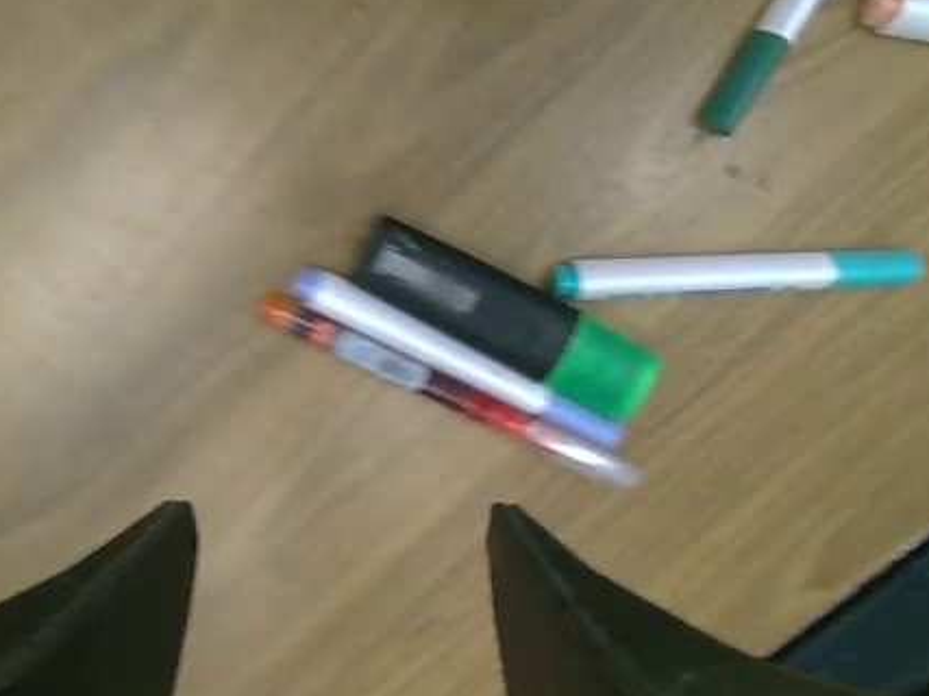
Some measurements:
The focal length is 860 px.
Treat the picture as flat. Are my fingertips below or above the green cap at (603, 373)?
below
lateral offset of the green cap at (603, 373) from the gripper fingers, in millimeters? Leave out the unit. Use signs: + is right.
+81
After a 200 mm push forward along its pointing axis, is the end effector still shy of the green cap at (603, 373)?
no
